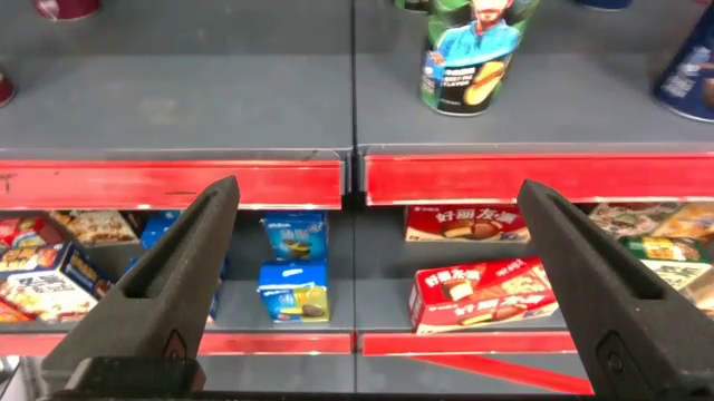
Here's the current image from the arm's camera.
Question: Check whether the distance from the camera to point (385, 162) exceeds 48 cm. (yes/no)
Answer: No.

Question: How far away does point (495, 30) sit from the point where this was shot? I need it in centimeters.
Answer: Roughly 25.3 cm.

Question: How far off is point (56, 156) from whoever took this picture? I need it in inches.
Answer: Approximately 11.3 in.

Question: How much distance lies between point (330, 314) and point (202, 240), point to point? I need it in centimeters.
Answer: My estimate is 58.8 cm.

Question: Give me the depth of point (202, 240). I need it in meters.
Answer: Maybe 0.093 m.

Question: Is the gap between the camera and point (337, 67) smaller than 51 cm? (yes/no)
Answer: Yes.

